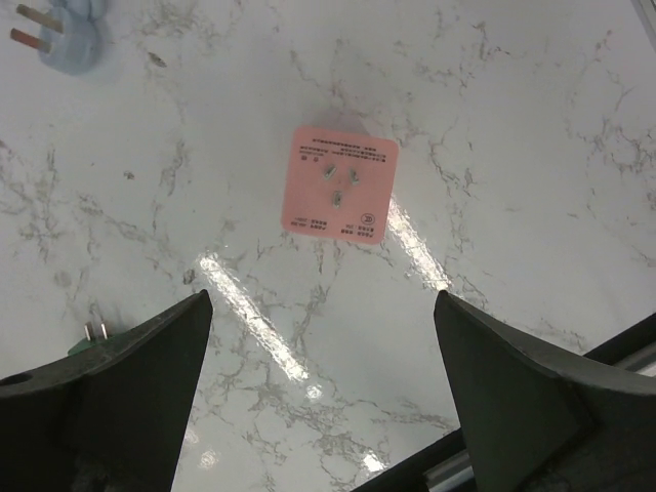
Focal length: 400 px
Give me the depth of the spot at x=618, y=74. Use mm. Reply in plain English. The range from the camera to the spot at x=618, y=74 is 268 mm.
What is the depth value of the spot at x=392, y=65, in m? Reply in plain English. Measured from the camera, the spot at x=392, y=65 is 0.267 m away.
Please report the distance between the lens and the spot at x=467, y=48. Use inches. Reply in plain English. Along the camera's viewing axis, the spot at x=467, y=48 is 10.4 in out.
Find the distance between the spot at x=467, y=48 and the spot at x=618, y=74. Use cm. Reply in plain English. The actual distance between the spot at x=467, y=48 and the spot at x=618, y=74 is close to 10.5 cm.
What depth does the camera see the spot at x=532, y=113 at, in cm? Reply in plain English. The spot at x=532, y=113 appears at a camera distance of 27.3 cm.
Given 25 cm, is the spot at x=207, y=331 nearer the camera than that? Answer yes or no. Yes.
